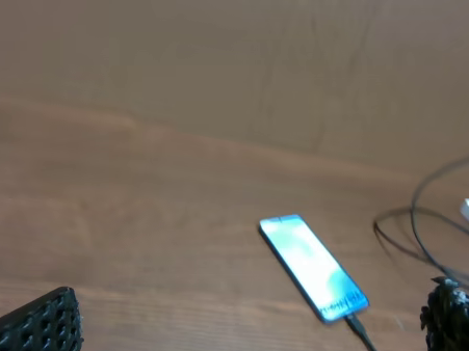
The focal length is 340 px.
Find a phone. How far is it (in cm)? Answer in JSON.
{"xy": [336, 298], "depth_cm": 39.5}
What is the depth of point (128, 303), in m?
0.33
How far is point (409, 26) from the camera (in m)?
0.59
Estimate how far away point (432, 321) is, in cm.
9.3
